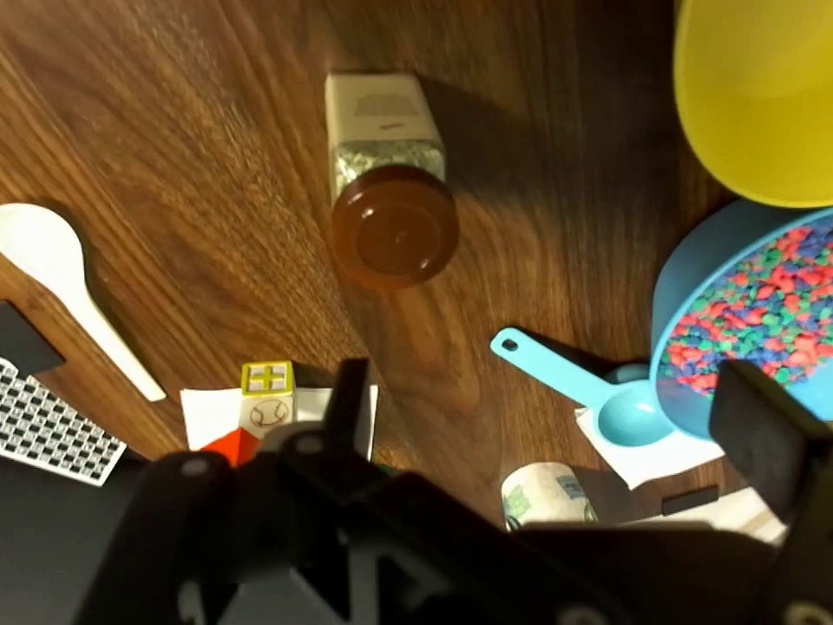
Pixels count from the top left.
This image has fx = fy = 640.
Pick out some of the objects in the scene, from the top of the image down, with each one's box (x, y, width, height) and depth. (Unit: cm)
spice jar: [325, 74, 134, 214], 19.8 cm
turquoise measuring scoop: [490, 327, 183, 120], 42.7 cm
toy block: [239, 361, 57, 77], 37.1 cm
white napkin: [180, 385, 198, 73], 40.9 cm
white napkin: [575, 408, 149, 82], 48.1 cm

